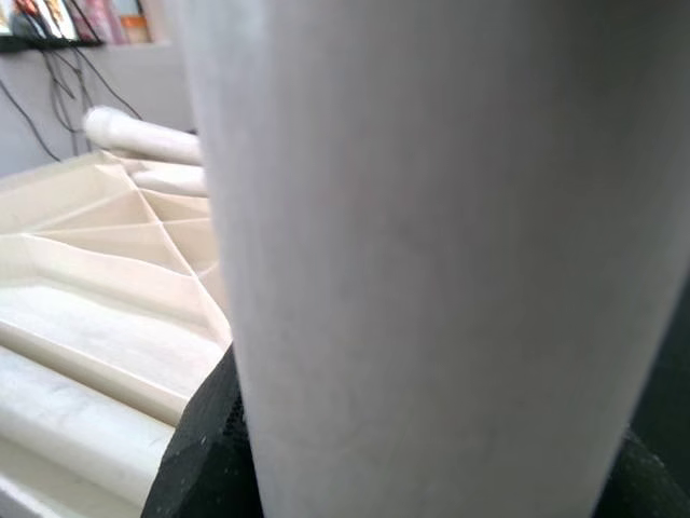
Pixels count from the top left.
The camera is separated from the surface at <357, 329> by 5.2 cm.
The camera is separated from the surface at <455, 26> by 3.9 cm.
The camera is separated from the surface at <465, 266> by 4.7 cm.
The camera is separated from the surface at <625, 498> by 6.1 cm.
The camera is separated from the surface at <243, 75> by 4.7 cm.
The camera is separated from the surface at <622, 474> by 6.3 cm.
